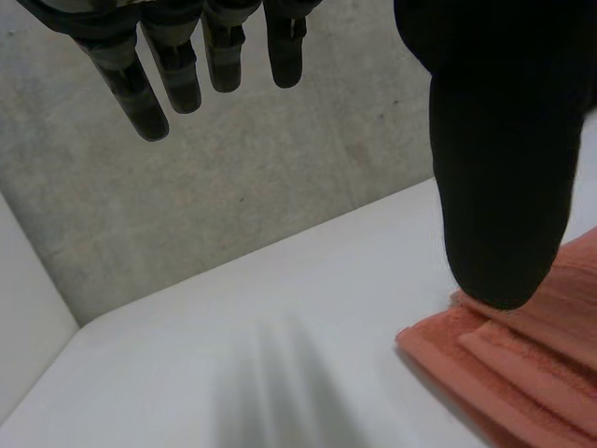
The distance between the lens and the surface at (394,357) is 290 millimeters.
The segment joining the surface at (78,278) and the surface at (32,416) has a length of 290 millimeters.
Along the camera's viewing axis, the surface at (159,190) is 649 millimeters out.
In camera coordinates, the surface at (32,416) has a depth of 404 millimeters.
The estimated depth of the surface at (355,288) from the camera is 420 millimeters.
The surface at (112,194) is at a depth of 635 millimeters.
